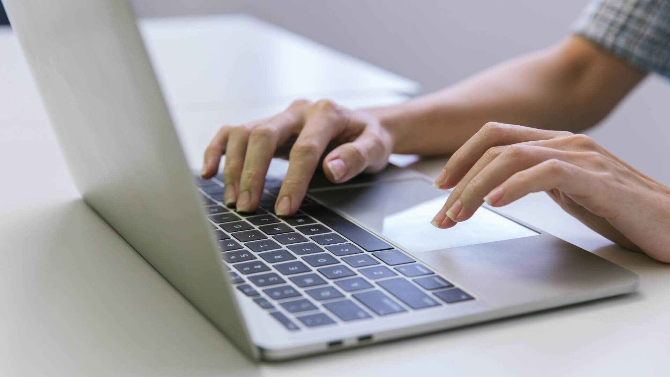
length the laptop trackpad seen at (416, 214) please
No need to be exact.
15 cm
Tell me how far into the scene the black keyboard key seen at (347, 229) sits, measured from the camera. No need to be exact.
63 cm
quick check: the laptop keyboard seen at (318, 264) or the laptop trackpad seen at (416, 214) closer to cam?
The laptop keyboard
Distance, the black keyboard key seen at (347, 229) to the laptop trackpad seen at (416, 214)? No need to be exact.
6 cm
